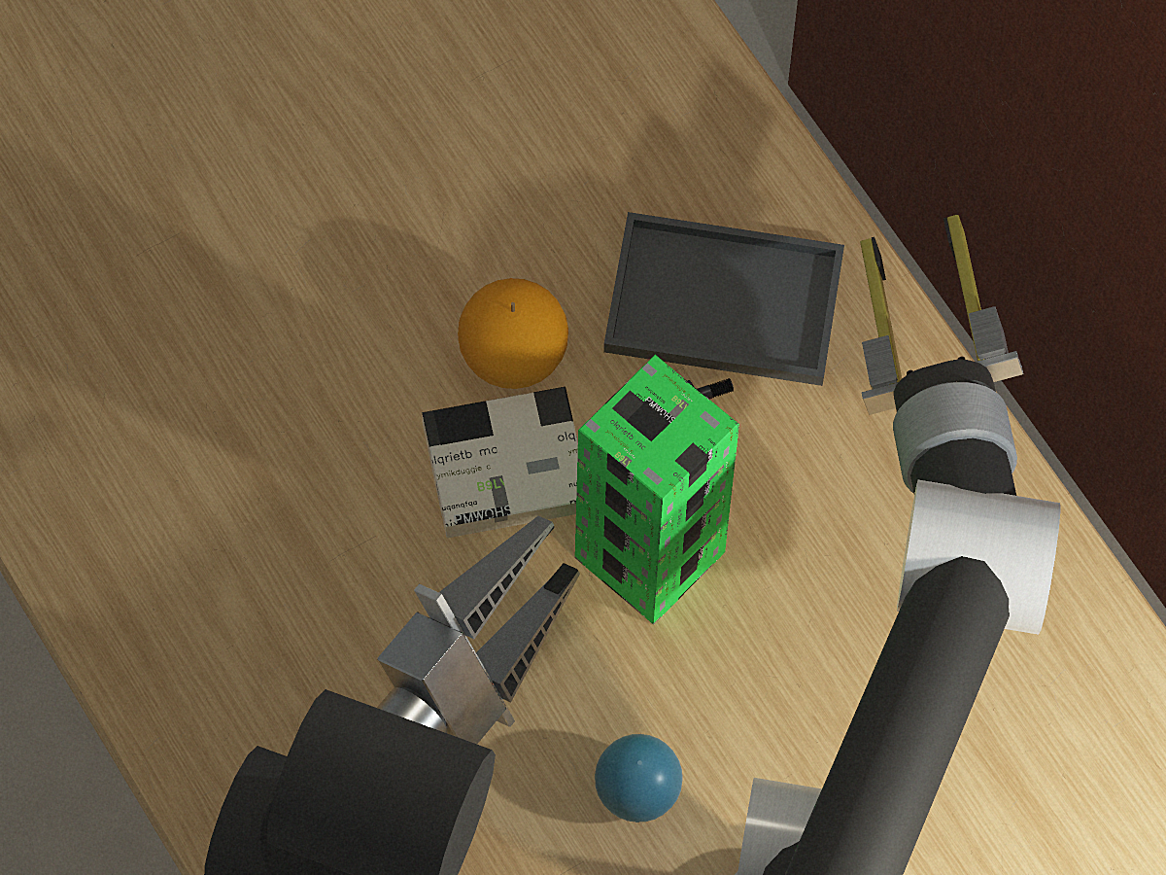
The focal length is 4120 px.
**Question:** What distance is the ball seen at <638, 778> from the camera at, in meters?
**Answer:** 2.63

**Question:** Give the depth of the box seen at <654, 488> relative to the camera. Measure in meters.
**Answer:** 2.55

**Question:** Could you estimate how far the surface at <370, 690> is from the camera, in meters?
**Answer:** 2.71

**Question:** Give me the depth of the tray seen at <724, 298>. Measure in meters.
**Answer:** 2.83

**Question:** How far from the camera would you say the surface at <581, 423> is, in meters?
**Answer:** 2.79

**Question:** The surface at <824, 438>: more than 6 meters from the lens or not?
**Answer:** nope

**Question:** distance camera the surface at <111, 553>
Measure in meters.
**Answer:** 2.75

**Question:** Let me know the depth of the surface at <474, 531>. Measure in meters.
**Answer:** 2.75

